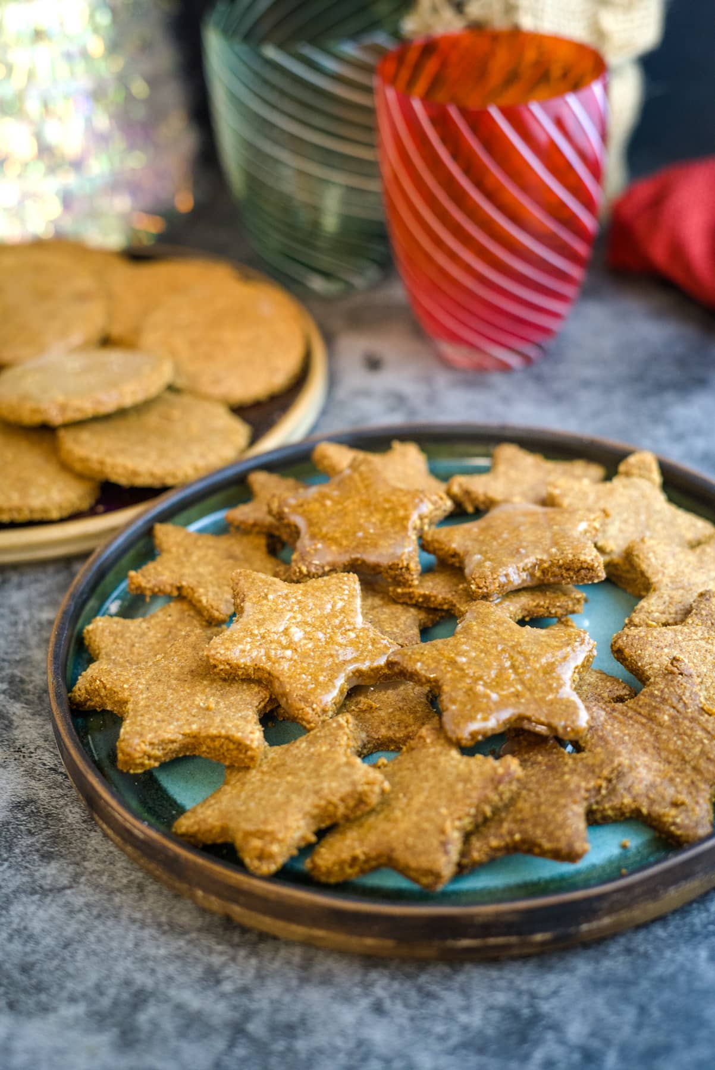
22 centimeters: is the round cookie near column 155, row 442 farther than that from the camera?
yes
87 centimeters: is the red striped glass votive near column 491, row 184 farther than that from the camera?
no
80 centimeters: is point column 677, row 698 farther than that from the camera?
no
50 centimeters: is point column 245, row 877 farther than that from the camera?
no
